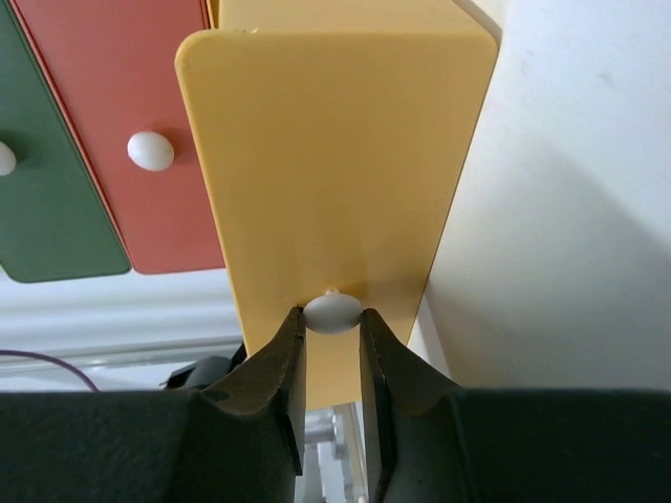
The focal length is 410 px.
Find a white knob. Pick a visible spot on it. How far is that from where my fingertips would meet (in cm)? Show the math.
Where the fingertips would meet: at (335, 316), depth ≈ 14.9 cm
White knob: at (150, 149), depth ≈ 19.9 cm
Forward = object depth - fingertip depth = 19.9 - 14.9 = 5.0 cm
Right of the fingertips ≈ -9.1 cm
Down from the fingertips ≈ -7.4 cm
Total distance = √(forward² + right² + down²) = √(5.0² + (-9.1)² + (-7.4)²) = 12.8 cm
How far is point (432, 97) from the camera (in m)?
0.095
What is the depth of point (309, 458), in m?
1.266
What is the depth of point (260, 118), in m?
0.090
